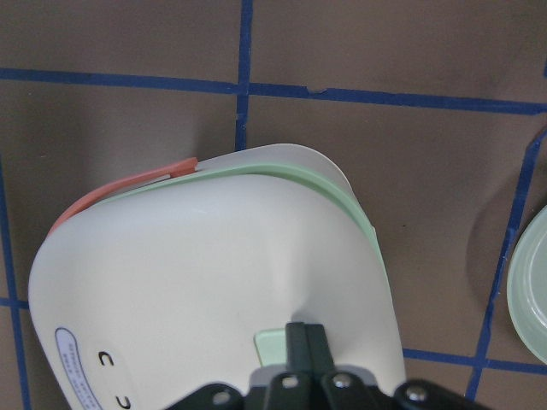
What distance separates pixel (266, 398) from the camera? 11.1 centimeters or so.
